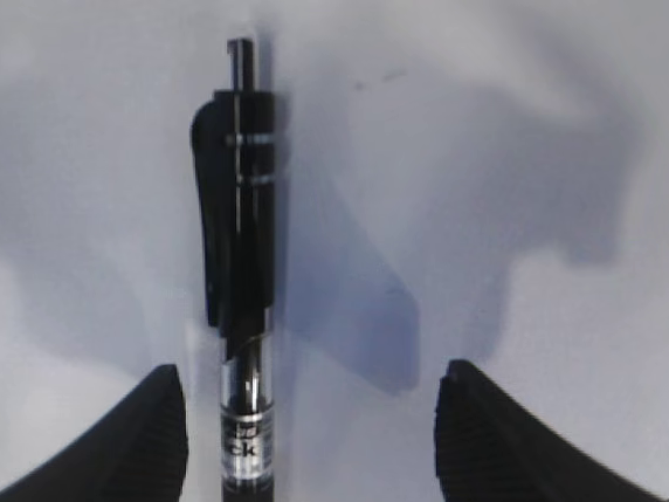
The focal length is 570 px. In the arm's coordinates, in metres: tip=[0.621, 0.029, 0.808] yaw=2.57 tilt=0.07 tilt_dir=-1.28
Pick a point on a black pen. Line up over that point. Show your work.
Black pen: pixel (233, 128)
Going straight down, the gripper lands at: (308, 358)
Gap right in the picture ≈ -0.014 m
Gap up in the picture ≈ 0.052 m
Picture right, in the arm's axes = (cos(yaw), sin(yaw)) = (cos(2.57), sin(2.57)) = (-0.841, 0.541)
Picture up, in the arm's axes = (-sin(yaw), cos(yaw)) = (-0.541, -0.841)
Move = gap right * picture right + gap up * picture up = -0.014 * (-0.841, 0.541) + 0.052 * (-0.541, -0.841) = (-0.016, -0.051) m
Target = tip + move = (0.621, 0.029) + (-0.016, -0.051) = (0.605, -0.022) m
Length of the move = sqrt((-0.016)^2 + (-0.051)^2) = 0.053 m
Lined up before moving (within 0.02 m)? 0.053 >= 0.02, so no
